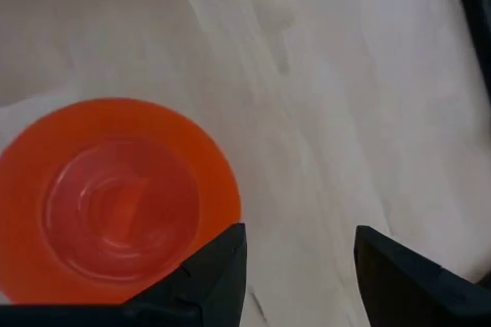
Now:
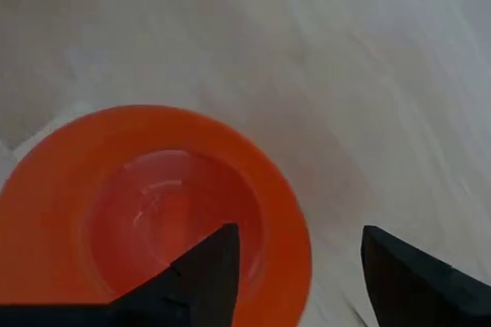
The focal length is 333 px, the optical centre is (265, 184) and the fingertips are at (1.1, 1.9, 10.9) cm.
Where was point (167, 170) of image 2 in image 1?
[124, 158]
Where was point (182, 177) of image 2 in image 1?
[134, 166]
